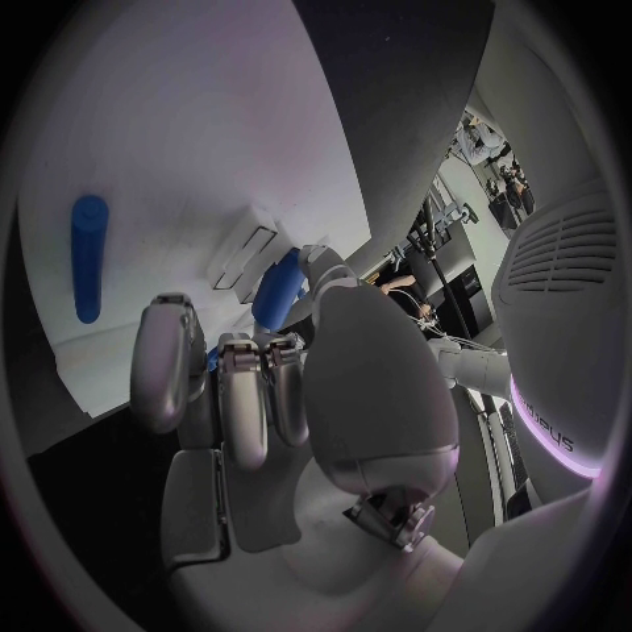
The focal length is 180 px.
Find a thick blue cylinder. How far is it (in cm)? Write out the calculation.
Location: (279, 286)
Endpoints: (262, 279), (295, 295)
Apparent size = √((295 − 262)² + (295 − 279)²) = 37 px
Real size ≈ 2.9 cm
Distance = focal length × real size / apparent size = 180 × 2.9 / 37 = 14.1 cm
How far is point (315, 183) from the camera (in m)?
0.11
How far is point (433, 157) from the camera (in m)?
0.17
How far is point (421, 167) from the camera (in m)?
0.18
